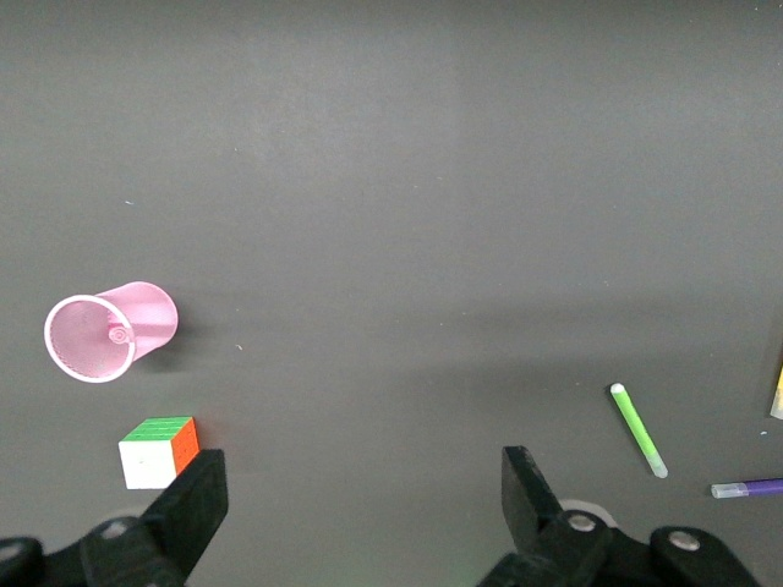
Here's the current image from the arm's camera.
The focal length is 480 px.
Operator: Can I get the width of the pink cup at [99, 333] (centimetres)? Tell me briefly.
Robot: The estimated width of the pink cup at [99, 333] is 8.1 cm.
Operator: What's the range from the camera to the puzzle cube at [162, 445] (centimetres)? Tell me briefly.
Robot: From the lens, the puzzle cube at [162, 445] is about 52.6 cm away.
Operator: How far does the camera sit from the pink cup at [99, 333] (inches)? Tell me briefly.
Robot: In this image, the depth of the pink cup at [99, 333] is roughly 20.3 in.
